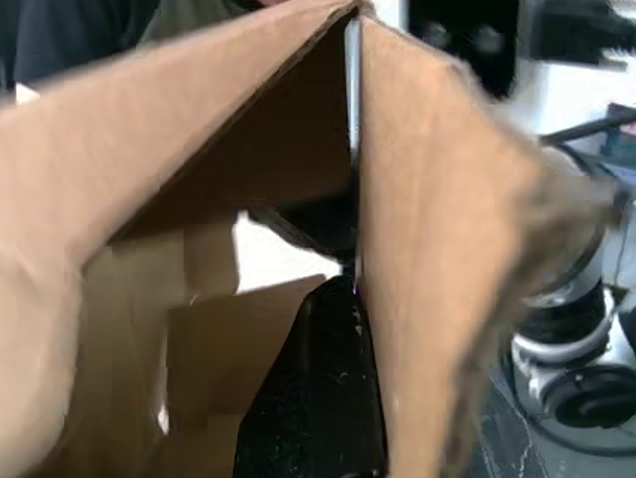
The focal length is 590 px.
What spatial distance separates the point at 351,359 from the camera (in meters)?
0.07

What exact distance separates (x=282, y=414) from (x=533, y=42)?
0.514ft

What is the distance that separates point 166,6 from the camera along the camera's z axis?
0.82 meters

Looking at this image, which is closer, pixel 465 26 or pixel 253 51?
pixel 253 51

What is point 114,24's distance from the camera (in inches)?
31.37

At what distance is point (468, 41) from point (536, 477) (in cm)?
16.0

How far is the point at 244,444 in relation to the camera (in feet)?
0.20

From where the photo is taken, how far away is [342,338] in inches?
2.81

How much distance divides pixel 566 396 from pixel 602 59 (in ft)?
0.84

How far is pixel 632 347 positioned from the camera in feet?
1.25

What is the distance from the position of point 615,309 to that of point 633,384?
5.0 centimetres

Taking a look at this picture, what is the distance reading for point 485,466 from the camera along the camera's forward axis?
62 mm

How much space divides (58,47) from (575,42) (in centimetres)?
78.3

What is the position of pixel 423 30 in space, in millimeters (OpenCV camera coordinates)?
(36, -72, 204)

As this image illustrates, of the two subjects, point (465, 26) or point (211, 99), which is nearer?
point (211, 99)

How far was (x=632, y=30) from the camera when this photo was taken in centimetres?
17.8

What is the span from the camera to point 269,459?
0.198 ft

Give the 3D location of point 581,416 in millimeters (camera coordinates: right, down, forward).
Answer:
(170, 114, 381)

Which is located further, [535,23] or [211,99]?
[535,23]

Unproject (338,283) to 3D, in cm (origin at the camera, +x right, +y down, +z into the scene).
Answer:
(0.3, 0.6, 8.5)
